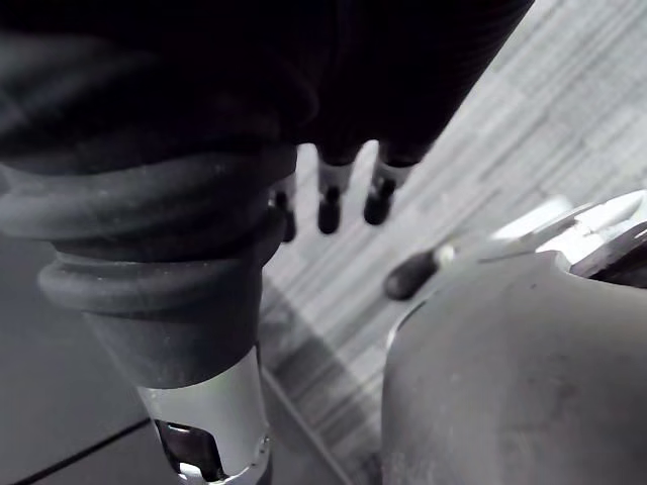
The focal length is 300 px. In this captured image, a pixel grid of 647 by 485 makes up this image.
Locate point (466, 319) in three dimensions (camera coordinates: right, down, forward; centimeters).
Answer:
(7.8, 3.4, 15.8)

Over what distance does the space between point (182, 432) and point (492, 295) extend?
15.6 cm

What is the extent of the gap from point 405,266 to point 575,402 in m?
0.479

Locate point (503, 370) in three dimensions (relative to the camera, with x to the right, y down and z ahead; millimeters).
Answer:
(74, 46, 120)

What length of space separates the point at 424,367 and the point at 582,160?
52.9cm

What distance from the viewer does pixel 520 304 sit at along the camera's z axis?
0.143 metres

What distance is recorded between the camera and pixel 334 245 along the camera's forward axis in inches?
24.27

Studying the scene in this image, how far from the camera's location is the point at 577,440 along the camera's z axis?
0.089m

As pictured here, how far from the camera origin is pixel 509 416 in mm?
105

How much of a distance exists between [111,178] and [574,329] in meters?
0.153

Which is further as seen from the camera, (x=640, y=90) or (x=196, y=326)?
(x=640, y=90)

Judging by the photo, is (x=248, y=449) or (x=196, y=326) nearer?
(x=196, y=326)

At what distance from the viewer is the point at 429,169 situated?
55.4 centimetres

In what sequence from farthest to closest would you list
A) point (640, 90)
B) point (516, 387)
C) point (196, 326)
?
point (640, 90) → point (516, 387) → point (196, 326)

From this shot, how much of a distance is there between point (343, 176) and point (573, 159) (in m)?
0.492

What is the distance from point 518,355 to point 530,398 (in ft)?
0.066

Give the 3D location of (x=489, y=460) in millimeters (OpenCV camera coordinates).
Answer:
(57, 68, 100)

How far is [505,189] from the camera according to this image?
514 millimetres

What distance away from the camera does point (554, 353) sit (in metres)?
0.113

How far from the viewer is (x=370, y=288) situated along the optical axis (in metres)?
0.595

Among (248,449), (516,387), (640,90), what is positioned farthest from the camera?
(640,90)

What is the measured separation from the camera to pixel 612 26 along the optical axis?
0.451 metres

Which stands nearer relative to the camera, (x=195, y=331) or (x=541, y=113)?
(x=195, y=331)
